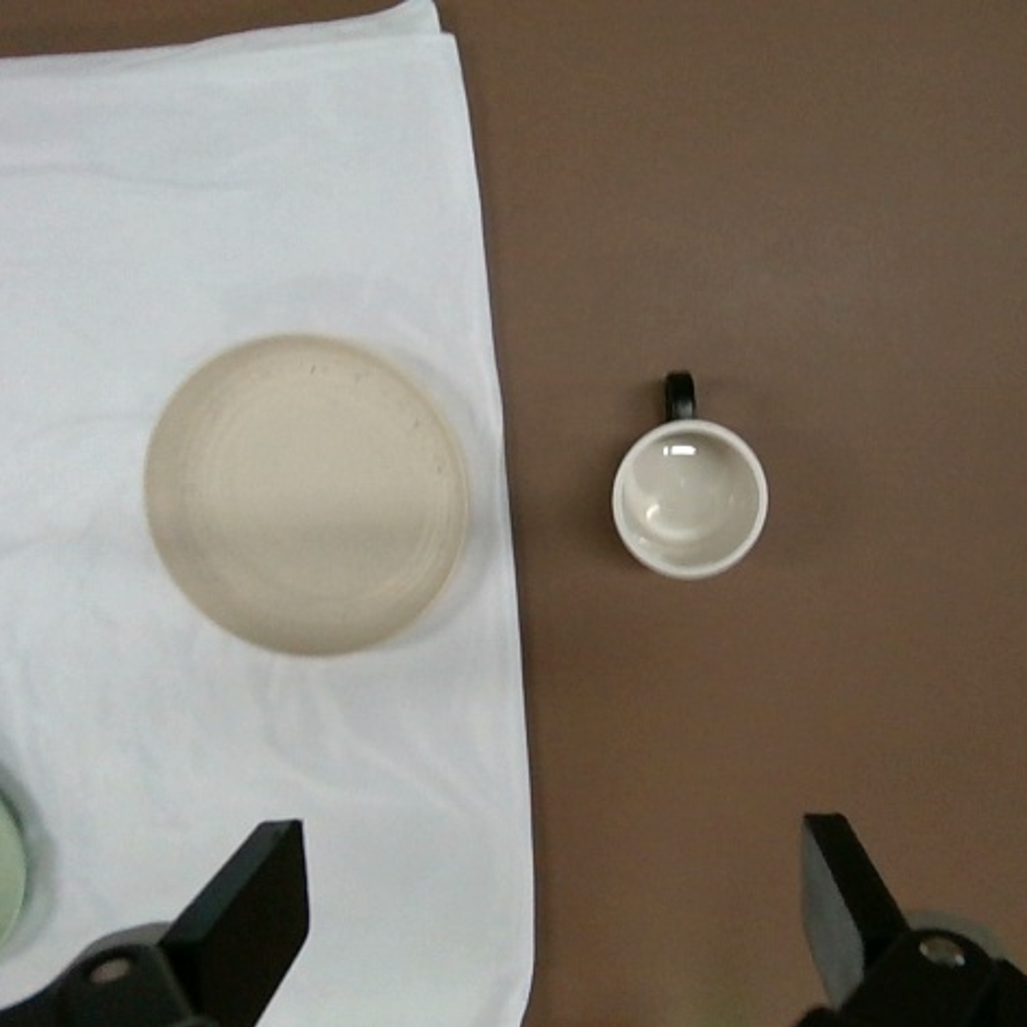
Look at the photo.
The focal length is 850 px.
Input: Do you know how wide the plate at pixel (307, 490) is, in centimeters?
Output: 22.5 centimeters
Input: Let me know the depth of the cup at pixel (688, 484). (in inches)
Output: 23.4 inches
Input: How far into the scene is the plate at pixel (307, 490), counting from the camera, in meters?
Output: 0.596 meters
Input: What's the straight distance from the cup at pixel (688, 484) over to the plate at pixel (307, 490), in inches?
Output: 10.6 inches
